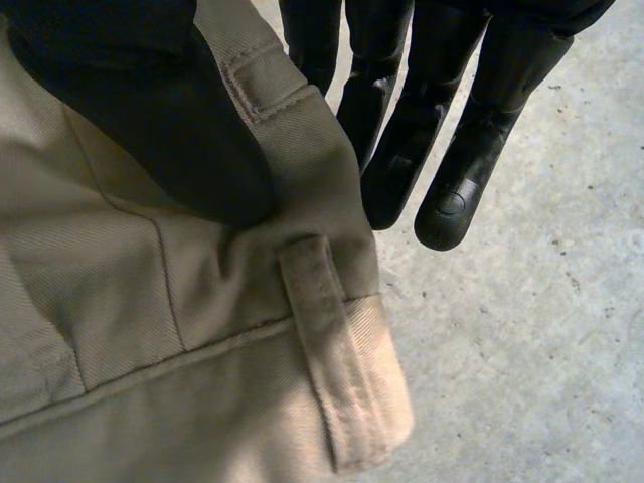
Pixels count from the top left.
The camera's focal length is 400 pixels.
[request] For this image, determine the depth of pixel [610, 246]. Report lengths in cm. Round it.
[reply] about 73cm
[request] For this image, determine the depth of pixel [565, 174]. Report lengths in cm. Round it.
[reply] about 75cm
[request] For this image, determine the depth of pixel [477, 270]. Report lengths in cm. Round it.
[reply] about 73cm
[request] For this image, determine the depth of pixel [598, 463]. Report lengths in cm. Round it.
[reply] about 67cm
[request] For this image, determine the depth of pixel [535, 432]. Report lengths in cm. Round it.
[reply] about 68cm
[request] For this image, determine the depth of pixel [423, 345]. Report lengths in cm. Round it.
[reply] about 71cm
